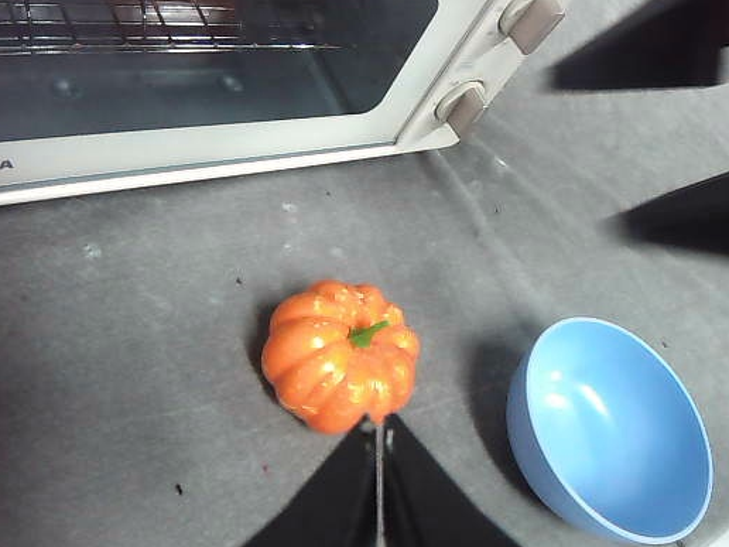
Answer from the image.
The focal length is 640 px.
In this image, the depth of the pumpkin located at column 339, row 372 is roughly 12.6 in.
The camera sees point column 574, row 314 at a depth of 19.1 in.
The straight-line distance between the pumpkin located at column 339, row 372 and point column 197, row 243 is 4.9 in.
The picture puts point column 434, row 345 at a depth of 16.3 in.
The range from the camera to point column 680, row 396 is 16.3 in.
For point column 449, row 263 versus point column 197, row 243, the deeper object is point column 449, row 263.
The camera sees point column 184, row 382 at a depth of 13.2 in.
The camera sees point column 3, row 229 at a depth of 13.2 in.
